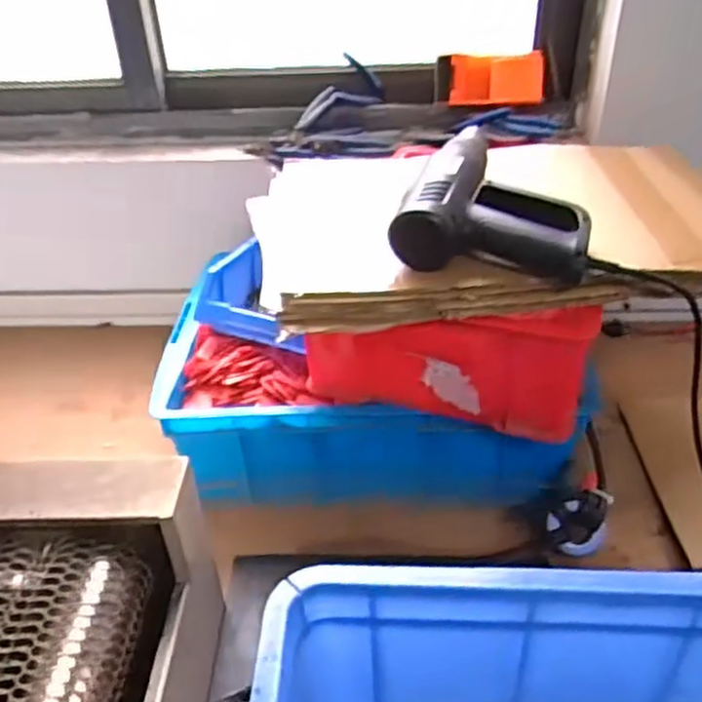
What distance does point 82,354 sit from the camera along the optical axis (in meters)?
1.18

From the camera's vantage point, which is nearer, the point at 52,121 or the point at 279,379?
the point at 279,379

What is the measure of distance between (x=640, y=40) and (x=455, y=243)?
56.2 cm

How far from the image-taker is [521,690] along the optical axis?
557 millimetres

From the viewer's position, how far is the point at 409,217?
0.63m

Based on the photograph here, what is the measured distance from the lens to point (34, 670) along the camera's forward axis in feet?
1.65

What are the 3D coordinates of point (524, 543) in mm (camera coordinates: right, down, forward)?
(202, 225, 810)

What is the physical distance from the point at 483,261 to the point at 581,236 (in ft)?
0.29

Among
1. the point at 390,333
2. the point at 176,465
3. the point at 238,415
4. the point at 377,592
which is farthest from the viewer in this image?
the point at 238,415

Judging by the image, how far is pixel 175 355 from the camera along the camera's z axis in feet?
2.90

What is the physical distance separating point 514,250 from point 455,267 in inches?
2.24

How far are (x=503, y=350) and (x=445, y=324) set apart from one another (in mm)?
60

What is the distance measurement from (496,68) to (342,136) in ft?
0.81

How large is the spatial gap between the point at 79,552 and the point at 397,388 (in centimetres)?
35.0

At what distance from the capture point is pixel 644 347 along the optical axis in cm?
114.1

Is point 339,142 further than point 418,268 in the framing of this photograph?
Yes

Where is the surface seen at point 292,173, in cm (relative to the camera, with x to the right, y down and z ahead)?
(-7.1, -21.7, 84.6)

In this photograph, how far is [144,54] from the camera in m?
1.07

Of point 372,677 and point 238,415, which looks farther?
point 238,415

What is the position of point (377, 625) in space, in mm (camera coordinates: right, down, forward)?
(20, 208, 526)

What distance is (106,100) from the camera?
110.2cm

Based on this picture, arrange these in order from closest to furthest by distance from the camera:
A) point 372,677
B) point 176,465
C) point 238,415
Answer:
point 372,677 → point 176,465 → point 238,415

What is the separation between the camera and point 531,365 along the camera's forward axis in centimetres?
65.9
